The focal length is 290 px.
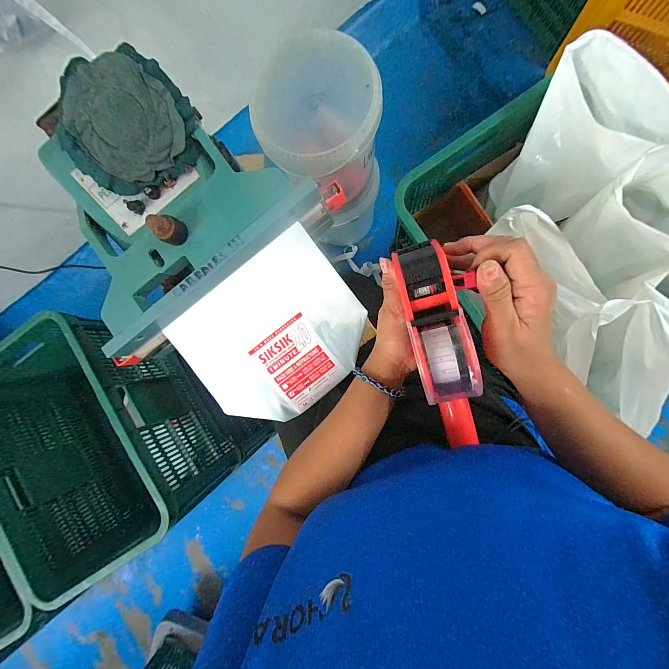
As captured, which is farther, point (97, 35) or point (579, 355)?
point (97, 35)

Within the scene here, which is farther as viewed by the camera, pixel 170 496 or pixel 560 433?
pixel 170 496

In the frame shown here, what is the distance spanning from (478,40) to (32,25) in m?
1.284

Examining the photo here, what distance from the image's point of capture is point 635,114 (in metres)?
0.425

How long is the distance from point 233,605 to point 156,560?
4.406ft

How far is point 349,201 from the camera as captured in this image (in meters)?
1.032

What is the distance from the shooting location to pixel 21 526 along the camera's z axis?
0.651 meters

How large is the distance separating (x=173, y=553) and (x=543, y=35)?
232.2 centimetres

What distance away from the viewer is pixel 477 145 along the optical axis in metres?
0.523

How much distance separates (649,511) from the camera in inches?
9.68

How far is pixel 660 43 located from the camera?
1.853 feet

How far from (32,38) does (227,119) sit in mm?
530

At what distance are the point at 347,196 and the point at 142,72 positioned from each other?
745mm

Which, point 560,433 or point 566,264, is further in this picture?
point 566,264

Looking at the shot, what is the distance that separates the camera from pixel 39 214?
3.552ft

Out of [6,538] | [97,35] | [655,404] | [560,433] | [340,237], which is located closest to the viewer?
[560,433]

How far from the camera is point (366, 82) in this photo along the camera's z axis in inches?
22.05

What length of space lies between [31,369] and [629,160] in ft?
4.085

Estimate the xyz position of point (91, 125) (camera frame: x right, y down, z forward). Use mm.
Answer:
(-296, -254, 357)

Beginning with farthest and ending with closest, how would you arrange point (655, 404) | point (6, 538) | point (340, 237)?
point (340, 237)
point (6, 538)
point (655, 404)

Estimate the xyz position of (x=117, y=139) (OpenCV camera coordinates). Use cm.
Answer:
(-27.0, -24.3, 36.5)

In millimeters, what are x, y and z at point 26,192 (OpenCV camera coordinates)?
(-1056, -487, 1004)

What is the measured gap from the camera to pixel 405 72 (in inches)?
43.53
